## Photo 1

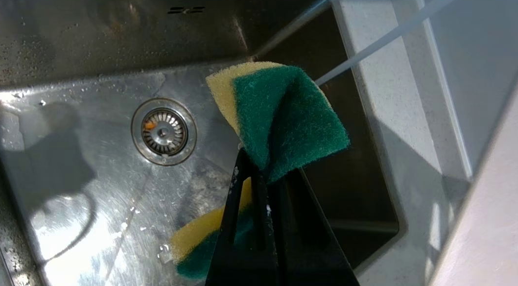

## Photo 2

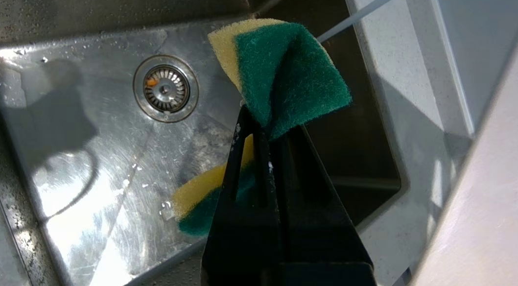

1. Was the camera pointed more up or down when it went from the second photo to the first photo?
Up
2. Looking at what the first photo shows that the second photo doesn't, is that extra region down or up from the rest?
Up
